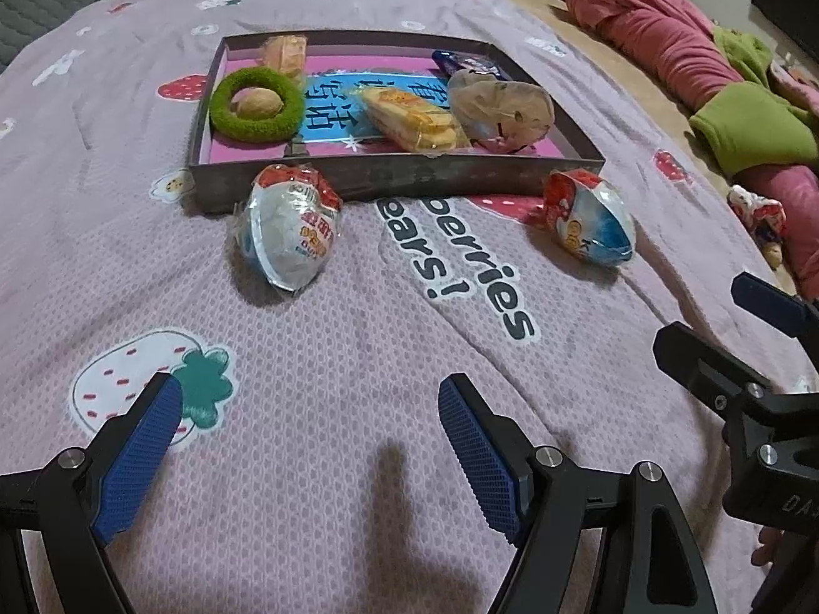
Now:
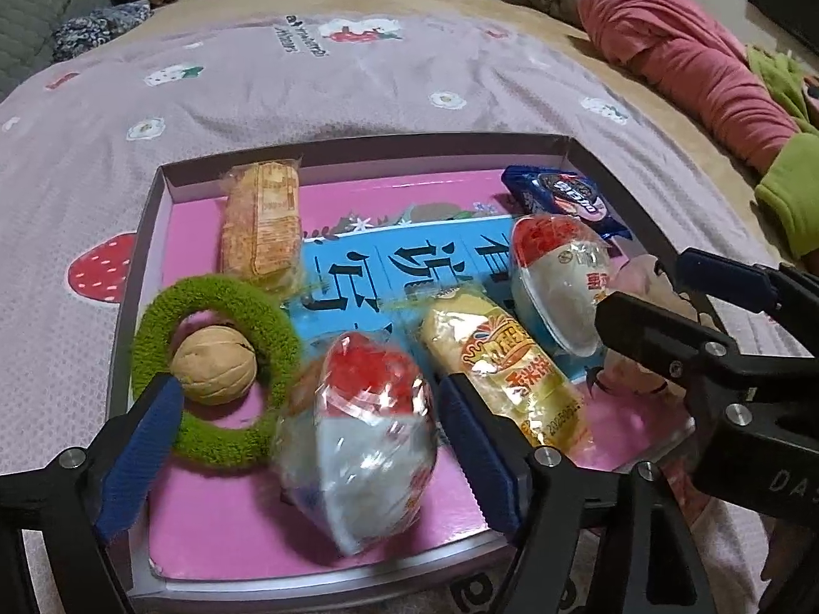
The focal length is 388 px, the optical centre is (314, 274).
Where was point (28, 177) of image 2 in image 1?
[115, 54]
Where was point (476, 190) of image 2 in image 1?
[416, 65]
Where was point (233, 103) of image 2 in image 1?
[265, 19]
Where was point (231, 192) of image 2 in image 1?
[267, 47]
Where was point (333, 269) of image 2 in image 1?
[321, 85]
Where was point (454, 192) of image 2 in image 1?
[401, 64]
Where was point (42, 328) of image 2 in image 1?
[142, 110]
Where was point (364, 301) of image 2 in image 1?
[337, 96]
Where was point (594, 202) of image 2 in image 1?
[489, 68]
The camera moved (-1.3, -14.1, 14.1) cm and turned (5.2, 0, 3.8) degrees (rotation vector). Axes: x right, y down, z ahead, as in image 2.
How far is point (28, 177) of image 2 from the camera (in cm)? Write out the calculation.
Same point in image 1: (115, 54)
Lens distortion: too large to triangulate
Depth: about 27.3 cm
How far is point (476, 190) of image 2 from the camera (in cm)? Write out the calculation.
Same point in image 1: (416, 65)
Lens distortion: too large to triangulate
Depth: about 23.9 cm
